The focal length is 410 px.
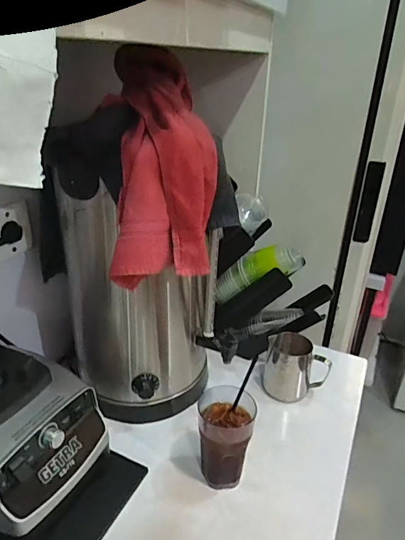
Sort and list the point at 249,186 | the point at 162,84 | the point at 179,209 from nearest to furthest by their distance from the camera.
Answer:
the point at 179,209, the point at 162,84, the point at 249,186

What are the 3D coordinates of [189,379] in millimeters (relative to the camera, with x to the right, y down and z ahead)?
(-26, 217, 814)

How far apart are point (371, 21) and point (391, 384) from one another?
185.2 cm

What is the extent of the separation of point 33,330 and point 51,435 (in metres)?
0.306

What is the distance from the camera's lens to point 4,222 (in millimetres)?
658

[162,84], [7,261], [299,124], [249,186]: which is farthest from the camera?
[299,124]

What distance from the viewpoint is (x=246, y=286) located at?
2.780 feet

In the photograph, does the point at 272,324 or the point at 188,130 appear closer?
the point at 188,130

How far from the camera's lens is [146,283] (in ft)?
2.295

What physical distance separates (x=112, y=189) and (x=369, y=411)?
6.301ft

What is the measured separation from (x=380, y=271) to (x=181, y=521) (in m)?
1.390

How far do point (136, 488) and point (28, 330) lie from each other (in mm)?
357

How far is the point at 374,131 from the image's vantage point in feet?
2.652

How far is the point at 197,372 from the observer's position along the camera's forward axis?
2.704 feet

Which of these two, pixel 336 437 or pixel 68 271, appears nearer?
pixel 68 271

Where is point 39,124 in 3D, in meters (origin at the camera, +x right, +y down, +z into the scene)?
(-0.122, -0.108, 0.307)

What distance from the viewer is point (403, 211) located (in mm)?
1489

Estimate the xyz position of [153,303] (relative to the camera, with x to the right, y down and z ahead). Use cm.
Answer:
(-8.5, 5.9, 71.9)

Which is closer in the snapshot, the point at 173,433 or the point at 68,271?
the point at 68,271

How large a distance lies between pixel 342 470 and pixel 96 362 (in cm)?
46.4

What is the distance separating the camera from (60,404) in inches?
21.99

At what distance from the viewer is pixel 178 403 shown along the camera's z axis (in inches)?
31.83

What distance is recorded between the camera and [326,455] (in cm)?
72.9
